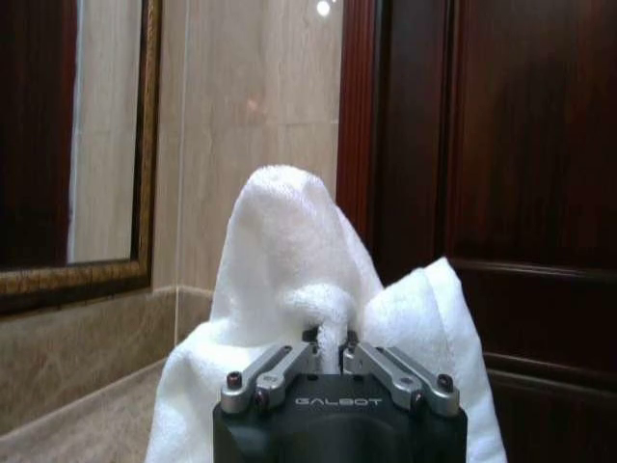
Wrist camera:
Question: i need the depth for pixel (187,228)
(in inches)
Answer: 29.5 in

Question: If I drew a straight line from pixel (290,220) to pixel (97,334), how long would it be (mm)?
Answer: 523 mm

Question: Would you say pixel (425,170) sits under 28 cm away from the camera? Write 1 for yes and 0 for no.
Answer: 0

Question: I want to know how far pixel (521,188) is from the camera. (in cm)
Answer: 61.5 cm

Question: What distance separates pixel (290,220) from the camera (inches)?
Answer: 8.4 in

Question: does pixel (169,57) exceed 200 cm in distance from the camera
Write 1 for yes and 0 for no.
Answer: 0

